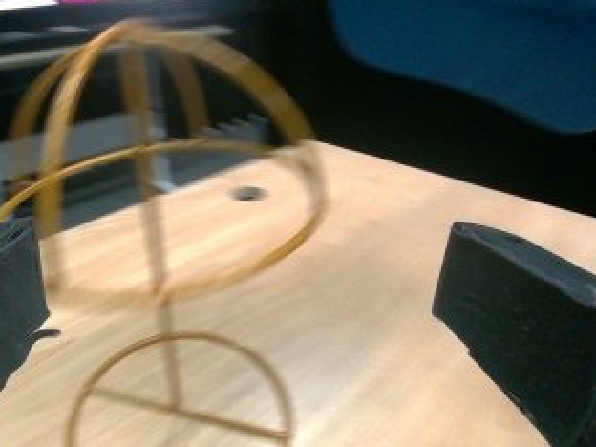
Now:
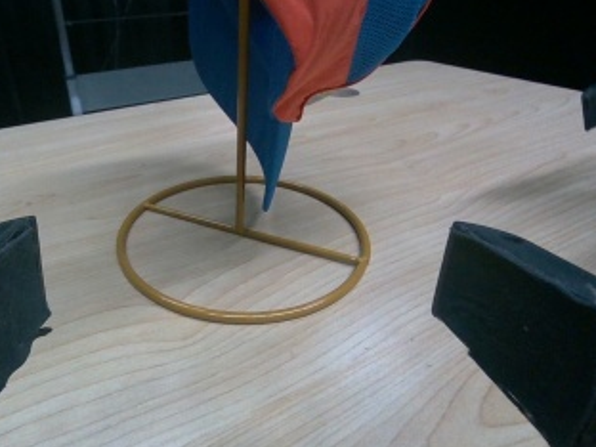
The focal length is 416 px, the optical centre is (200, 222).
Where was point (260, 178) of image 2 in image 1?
[185, 333]
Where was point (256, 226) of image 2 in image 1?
[188, 397]
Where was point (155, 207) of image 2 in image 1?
[95, 387]
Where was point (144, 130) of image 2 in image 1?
[71, 271]
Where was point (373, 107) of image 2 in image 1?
[279, 214]
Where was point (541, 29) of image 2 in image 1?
[410, 80]
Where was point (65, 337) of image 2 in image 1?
out of view
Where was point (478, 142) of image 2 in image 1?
[367, 252]
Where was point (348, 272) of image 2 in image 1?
out of view
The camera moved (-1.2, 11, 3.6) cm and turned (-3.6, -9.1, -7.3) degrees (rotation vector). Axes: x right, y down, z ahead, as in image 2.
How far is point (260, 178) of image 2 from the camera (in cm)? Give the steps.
Same point in image 1: (185, 333)
Lens distortion: small
Without the rotation = (185, 333) rotated by (3.6, 9.1, 7.3) degrees = (239, 307)
Parallax in y = 307 - 178 = 129 px
Pixels from centre = 307 - 222 = 85 px
Depth = (focal length · move down - pixels from centre · move ahead) / parallax = (416 · 11 - 85 · 3.6) / 129 = (4576 - 306) / 129 = 4270 / 129 = 33.1 cm
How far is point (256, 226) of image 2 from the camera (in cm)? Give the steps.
Same point in image 1: (188, 397)
Lens distortion: small
Without the rotation = (188, 397) rotated by (3.6, 9.1, 7.3) degrees = (234, 369)
Parallax in y = 369 - 226 = 143 px
Pixels from centre = 369 - 222 = 147 px
Depth = (focal length · move down - pixels from centre · move ahead) / parallax = (416 · 11 - 147 · 3.6) / 143 = (4576 - 529.2) / 143 = 4046.8 / 143 = 28.3 cm
